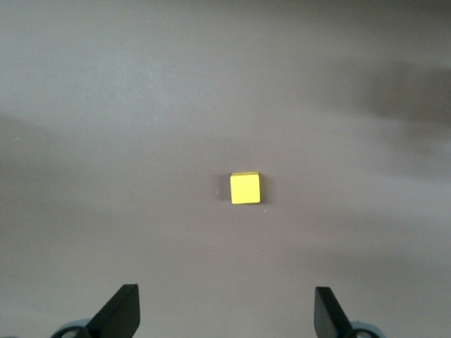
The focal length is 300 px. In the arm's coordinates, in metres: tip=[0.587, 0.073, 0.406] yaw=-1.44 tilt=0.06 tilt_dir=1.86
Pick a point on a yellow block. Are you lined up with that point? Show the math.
Yellow block: at (244, 183)
Spot straight below the gripper: (254, 194)
Offset right in the image ≈ -0.016 m
Offset up in the image ≈ 0.018 m
Image right, in the arm's axes = (cos(yaw), sin(yaw)) = (cos(-1.44), sin(-1.44)) = (0.130, -0.991)
Image up, in the arm's axes = (-sin(yaw), cos(yaw)) = (0.991, 0.130)
Move = offset right × image right + offset up × image up = -0.016 × (0.130, -0.991) + 0.018 × (0.991, 0.130) = (0.016, 0.018) m
New position = tip + move = (0.587, 0.073) + (0.016, 0.018) = (0.603, 0.091) m
Distance to move = √(0.016² + 0.018²) = 0.024 m
Lined up (within 0.02 m)? 0.024 ≥ 0.02, so no
